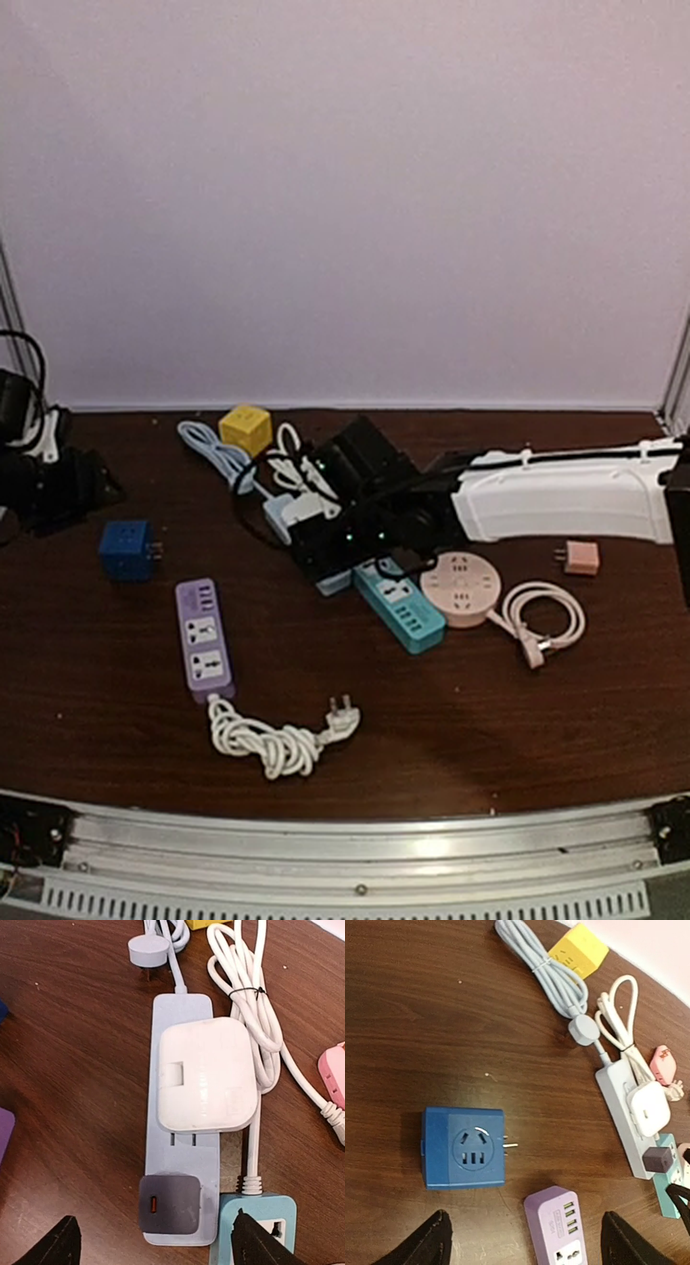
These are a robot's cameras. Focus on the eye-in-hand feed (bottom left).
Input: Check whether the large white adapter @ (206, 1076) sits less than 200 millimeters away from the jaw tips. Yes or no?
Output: Yes.
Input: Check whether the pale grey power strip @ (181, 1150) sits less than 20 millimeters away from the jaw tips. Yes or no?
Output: No.
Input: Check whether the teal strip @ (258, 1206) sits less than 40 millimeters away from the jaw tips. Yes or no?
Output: No.
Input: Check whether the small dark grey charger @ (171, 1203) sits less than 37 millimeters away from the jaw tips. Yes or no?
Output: Yes.
